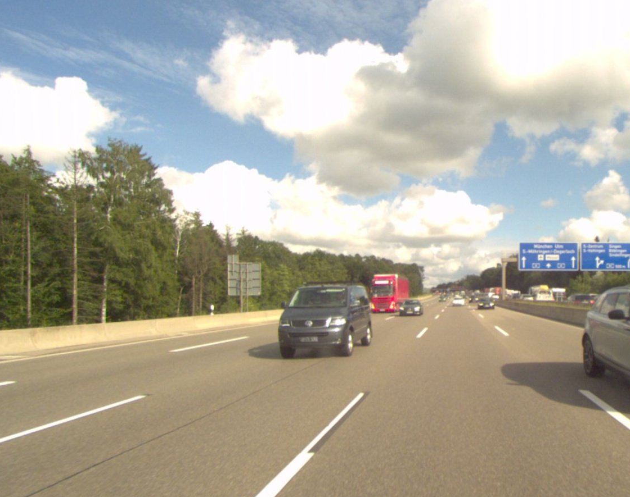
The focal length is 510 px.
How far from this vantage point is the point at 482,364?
11521 mm

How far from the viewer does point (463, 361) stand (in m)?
12.3

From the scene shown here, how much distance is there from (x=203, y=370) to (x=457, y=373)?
631 cm

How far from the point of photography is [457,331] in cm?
2222

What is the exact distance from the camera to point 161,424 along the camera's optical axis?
7.75 m

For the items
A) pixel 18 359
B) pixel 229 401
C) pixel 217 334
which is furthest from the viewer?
pixel 217 334

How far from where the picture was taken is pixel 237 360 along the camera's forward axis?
15.4m

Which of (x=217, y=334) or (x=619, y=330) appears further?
(x=217, y=334)

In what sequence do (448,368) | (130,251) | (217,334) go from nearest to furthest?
1. (448,368)
2. (217,334)
3. (130,251)

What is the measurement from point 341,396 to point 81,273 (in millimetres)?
60937

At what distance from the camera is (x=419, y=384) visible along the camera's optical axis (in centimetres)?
953

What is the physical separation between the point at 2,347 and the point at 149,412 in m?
12.2

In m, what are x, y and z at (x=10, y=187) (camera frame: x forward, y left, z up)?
(53.04, 24.35, 4.67)

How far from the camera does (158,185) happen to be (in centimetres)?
7658

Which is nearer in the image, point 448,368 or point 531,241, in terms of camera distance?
point 448,368

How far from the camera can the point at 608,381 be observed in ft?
24.9

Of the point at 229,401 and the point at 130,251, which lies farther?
the point at 130,251

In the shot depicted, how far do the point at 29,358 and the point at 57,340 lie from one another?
78.6 inches

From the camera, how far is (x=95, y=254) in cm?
6911

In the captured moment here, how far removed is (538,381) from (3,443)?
800 cm

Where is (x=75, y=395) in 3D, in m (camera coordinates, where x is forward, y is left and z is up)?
(10.84, 4.21, -2.82)

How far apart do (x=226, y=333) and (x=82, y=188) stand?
137ft

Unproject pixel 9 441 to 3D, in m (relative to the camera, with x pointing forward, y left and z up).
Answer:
(7.58, 3.68, -2.51)
